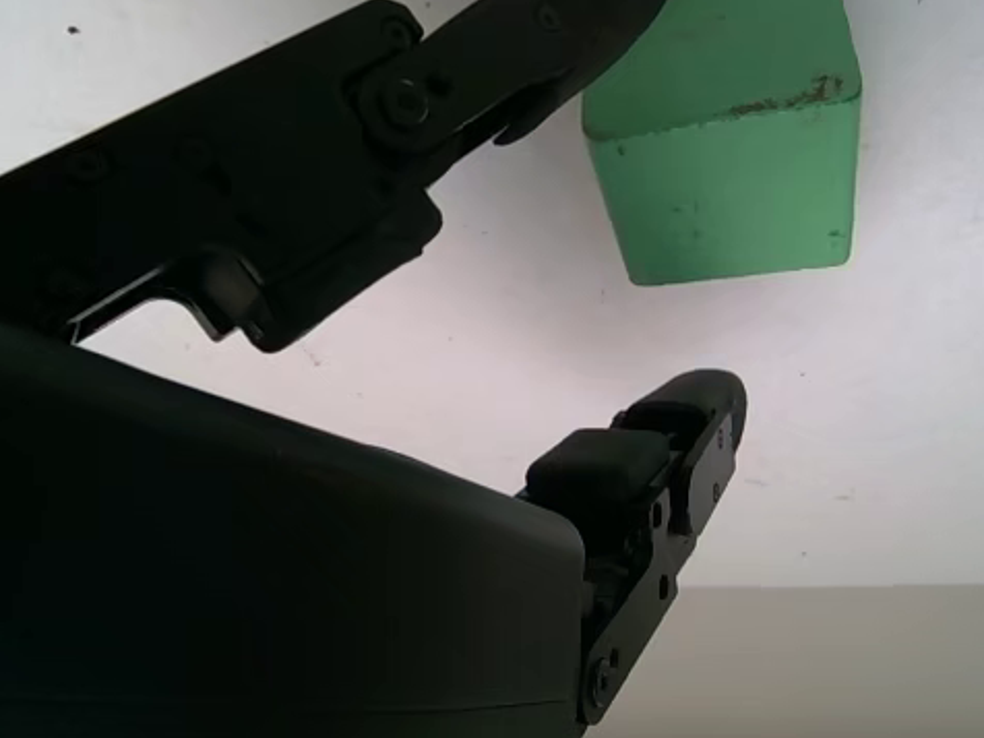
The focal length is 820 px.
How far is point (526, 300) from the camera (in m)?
0.279
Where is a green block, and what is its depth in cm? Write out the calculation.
Location: (724, 125)
Edge pixels: (589, 146), (860, 88)
Apparent size = sqrt((860 - 589)^2 + (146 - 88)^2) = 277 px
True size ≈ 4.5 cm
Depth = focal length * true size / apparent size = 820 * 4.5 / 277 = 13.3 cm
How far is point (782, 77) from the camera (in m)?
0.137
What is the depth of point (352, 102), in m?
0.090
